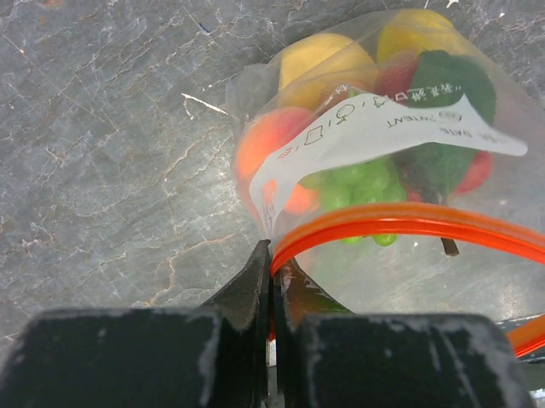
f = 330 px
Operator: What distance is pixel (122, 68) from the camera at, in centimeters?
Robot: Roughly 30.5 centimeters from the viewpoint.
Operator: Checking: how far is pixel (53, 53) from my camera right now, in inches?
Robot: 11.9 inches.
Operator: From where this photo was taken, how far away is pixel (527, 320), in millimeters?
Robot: It's 387 millimeters away.
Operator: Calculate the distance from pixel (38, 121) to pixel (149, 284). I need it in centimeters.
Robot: ~20.1 centimeters
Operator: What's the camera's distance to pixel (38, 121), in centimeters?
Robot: Around 32.0 centimeters.
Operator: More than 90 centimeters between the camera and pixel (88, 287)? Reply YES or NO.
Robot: NO
